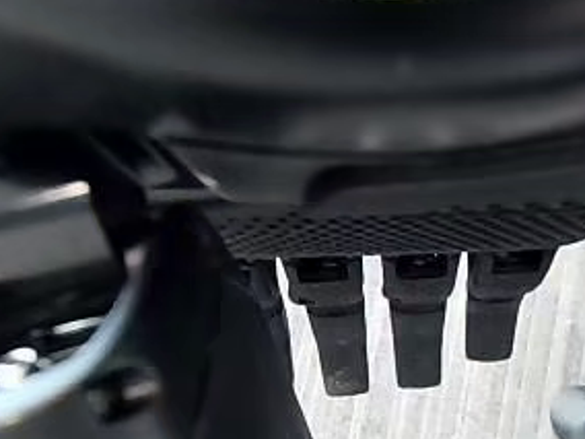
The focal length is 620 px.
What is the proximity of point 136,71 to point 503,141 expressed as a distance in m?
0.033

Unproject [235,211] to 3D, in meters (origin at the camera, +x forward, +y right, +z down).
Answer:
(0.078, -0.006, -0.001)

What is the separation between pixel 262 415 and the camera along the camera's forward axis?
6.2cm

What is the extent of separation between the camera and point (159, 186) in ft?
0.219

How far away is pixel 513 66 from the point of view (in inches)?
2.11

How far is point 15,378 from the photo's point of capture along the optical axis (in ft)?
0.192

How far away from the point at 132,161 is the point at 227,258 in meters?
0.018

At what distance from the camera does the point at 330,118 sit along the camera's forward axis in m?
0.056

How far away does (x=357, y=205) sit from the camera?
7.6cm

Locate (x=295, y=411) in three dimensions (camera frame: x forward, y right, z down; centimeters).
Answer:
(7.4, 0.0, 2.3)

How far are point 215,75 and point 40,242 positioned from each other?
0.021 m

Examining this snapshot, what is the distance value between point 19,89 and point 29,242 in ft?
0.041

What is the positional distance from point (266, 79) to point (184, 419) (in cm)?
2.9

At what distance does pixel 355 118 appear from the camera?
55 millimetres

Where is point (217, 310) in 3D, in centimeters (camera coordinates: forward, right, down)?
(6.5, -0.7, 0.9)

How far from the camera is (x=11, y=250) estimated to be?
5.9 centimetres

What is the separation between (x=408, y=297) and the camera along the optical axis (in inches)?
5.54
